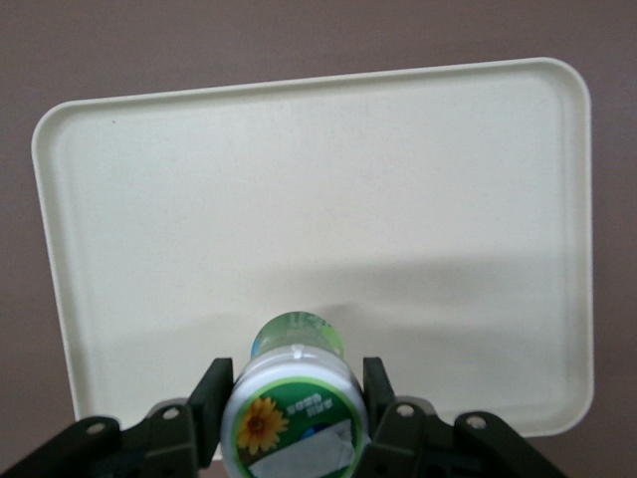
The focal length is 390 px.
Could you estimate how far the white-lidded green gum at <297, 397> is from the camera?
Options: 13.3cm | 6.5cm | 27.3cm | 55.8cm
13.3cm
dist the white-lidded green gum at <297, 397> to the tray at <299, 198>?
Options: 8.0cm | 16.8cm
16.8cm
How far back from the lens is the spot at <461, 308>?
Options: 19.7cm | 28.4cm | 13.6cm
28.4cm
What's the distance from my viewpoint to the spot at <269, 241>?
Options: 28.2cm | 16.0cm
28.2cm
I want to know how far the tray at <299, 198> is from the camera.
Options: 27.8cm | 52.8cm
27.8cm
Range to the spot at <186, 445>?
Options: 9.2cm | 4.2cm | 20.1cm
9.2cm
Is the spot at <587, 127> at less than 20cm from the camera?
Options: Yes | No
No
